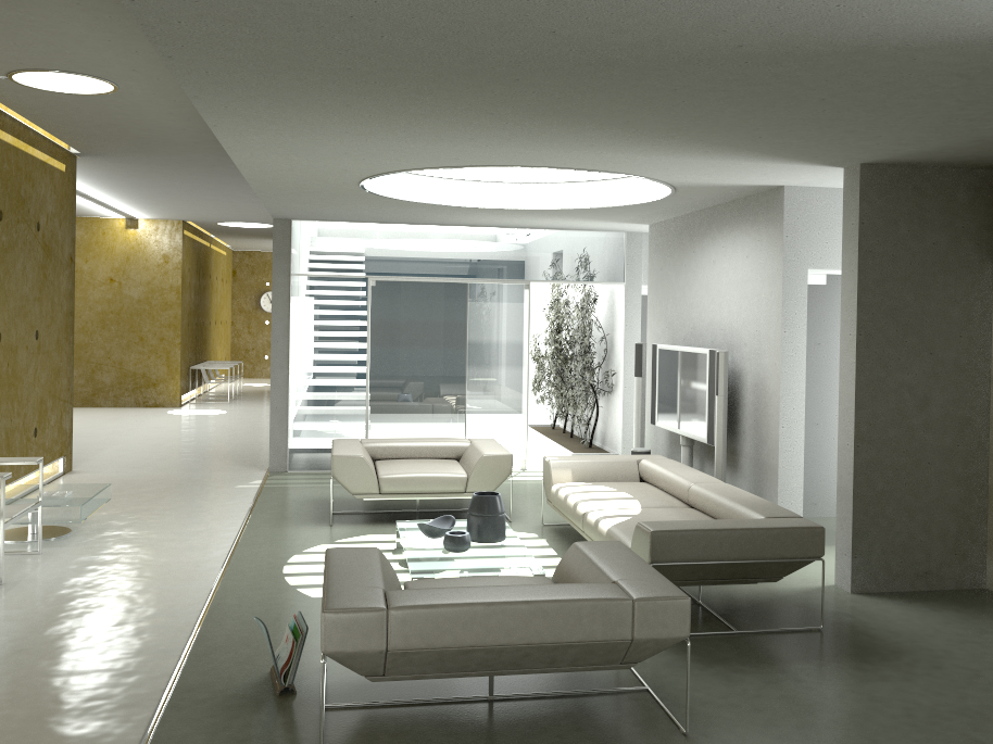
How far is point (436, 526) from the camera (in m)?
6.442
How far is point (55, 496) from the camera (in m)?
7.117
